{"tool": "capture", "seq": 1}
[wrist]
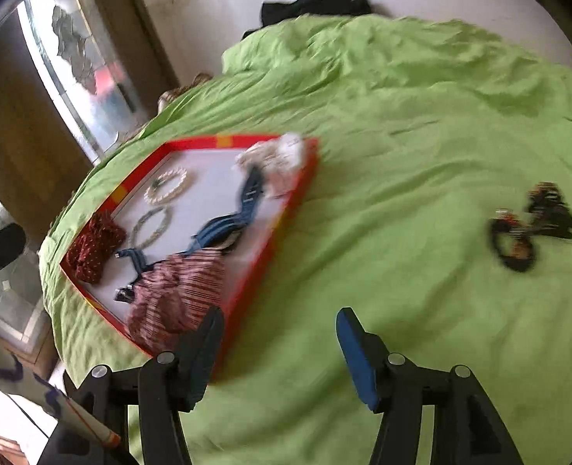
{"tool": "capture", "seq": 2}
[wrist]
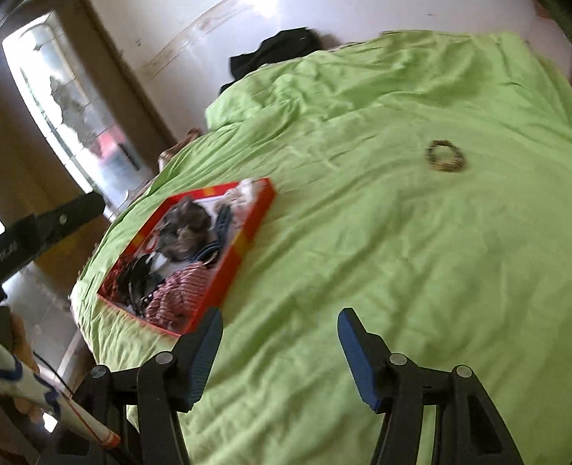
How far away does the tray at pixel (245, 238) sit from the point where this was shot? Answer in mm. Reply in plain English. The camera is 303 mm from the tray at pixel (245, 238).
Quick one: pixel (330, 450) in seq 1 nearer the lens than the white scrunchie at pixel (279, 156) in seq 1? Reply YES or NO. YES.
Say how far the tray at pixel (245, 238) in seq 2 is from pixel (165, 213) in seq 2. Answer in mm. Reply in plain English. approx 276 mm
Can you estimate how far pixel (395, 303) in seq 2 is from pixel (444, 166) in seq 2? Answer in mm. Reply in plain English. I get 225 mm.
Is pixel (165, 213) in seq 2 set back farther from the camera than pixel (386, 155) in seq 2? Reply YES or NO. YES.
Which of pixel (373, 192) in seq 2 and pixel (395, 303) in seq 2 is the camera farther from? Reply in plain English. Pixel (373, 192) in seq 2, it's more distant.
